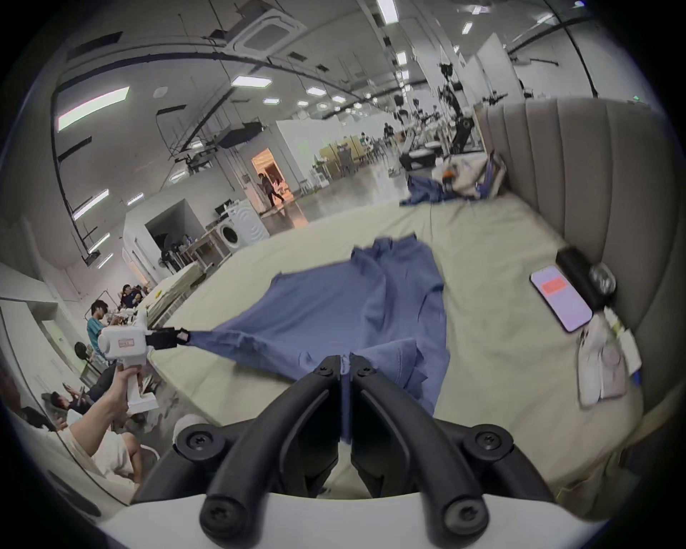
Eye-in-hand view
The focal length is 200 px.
* **the surface at <482, 186> depth estimate:** 60.1 cm
* **the surface at <387, 270> depth estimate:** 51.9 cm
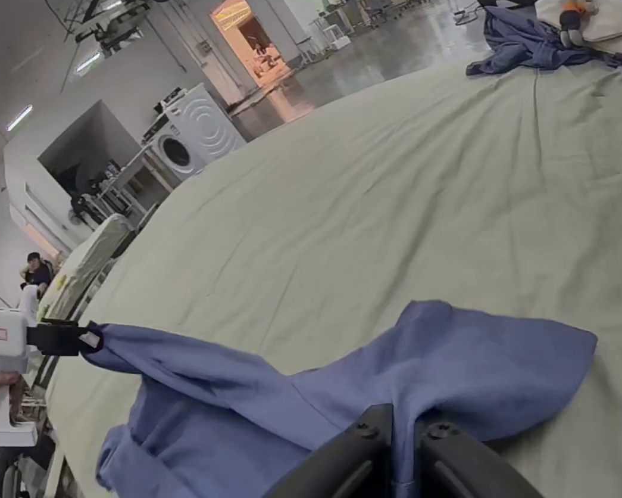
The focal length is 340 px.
* **the surface at <202, 224> depth estimate:** 88.5 cm
* **the surface at <299, 22> depth estimate:** 592.9 cm
